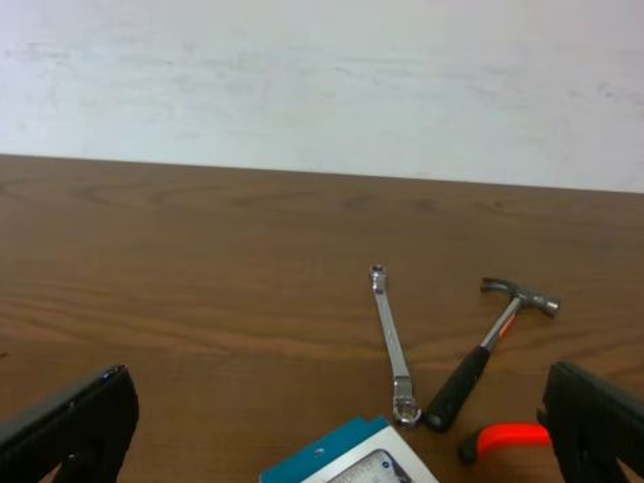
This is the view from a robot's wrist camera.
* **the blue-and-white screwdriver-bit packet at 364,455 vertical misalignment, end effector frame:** 14 centimeters down
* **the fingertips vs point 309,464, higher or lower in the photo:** higher
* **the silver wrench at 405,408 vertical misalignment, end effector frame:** 15 centimeters down
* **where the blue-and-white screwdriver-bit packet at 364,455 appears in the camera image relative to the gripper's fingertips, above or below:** below
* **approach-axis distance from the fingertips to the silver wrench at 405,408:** 14 centimeters
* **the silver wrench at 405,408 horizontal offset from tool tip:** 5 centimeters to the right
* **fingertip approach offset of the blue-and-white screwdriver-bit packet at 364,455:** 10 centimeters
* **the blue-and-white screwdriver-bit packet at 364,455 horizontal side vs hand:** right
